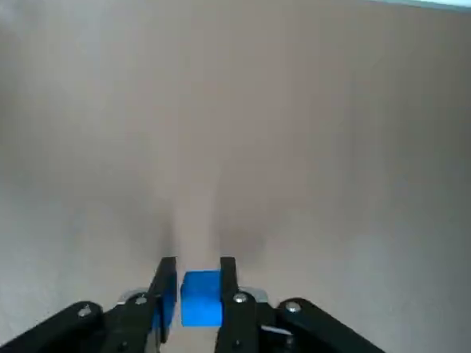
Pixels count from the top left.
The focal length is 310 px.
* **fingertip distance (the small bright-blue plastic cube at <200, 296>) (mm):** 18
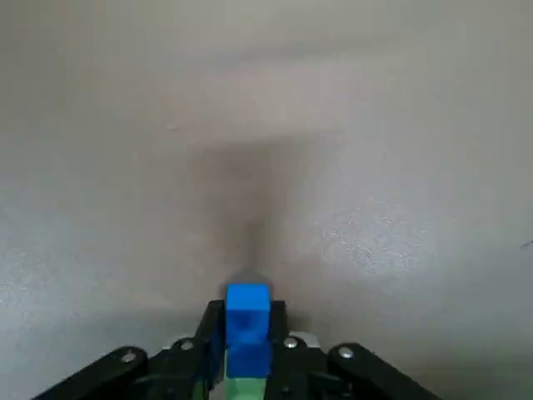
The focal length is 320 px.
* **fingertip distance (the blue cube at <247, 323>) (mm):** 23
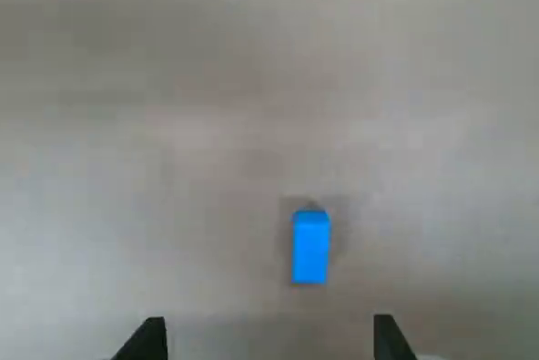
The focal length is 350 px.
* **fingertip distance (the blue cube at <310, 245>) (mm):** 61
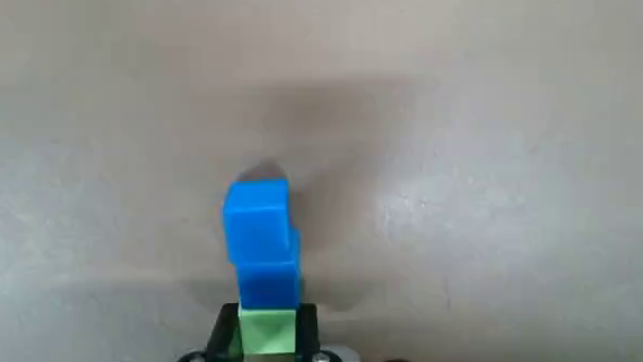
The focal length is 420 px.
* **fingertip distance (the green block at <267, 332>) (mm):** 20
